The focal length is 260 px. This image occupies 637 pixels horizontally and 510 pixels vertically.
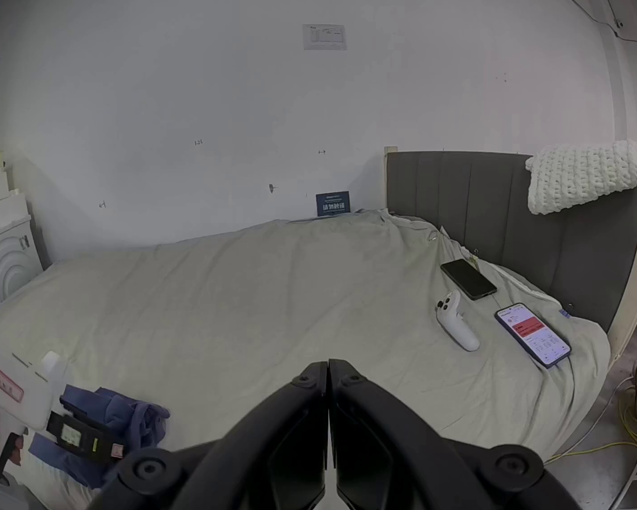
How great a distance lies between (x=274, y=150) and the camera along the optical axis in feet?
3.85

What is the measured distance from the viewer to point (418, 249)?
70.5 cm

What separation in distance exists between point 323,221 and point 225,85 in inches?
32.94

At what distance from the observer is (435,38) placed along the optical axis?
1.05 m

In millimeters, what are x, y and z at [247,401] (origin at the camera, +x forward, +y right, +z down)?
(321, -104, 210)

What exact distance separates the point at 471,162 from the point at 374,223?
18.46 inches

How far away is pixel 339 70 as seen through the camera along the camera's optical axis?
107.5 cm

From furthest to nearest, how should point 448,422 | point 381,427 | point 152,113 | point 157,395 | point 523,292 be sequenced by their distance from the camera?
point 152,113 > point 523,292 > point 157,395 > point 448,422 > point 381,427

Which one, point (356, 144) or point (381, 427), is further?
point (356, 144)

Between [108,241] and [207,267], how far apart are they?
92.4cm

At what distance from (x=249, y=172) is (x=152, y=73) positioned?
780 mm

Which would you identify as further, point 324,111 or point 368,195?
point 368,195

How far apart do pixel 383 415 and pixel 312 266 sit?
64.5 centimetres

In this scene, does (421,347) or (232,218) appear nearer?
(421,347)

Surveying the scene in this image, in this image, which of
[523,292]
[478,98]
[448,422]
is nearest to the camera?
[448,422]

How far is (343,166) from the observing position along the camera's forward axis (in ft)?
4.13

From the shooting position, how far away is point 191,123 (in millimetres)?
1048

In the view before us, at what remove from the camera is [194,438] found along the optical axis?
259 millimetres

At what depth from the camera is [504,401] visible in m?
0.25

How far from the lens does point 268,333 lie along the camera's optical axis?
1.516ft

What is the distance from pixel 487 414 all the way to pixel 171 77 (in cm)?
160.7

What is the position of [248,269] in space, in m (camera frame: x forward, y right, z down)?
(0.732, -0.205, 0.042)

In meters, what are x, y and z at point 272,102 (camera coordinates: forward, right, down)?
(1.087, -0.232, -0.735)
